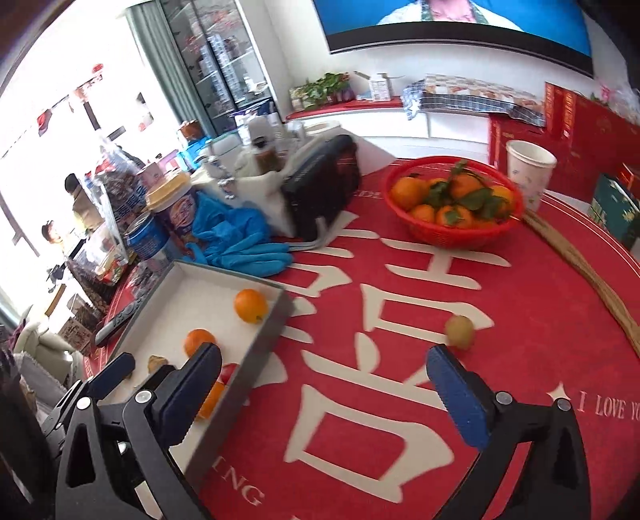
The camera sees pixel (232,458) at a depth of 15.9 cm.
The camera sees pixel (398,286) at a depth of 23.5 cm.
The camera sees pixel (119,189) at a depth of 34.6 cm.
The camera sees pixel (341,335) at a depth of 21.7 cm.
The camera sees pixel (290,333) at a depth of 23.3 cm.
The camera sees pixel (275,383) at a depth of 20.2 cm.
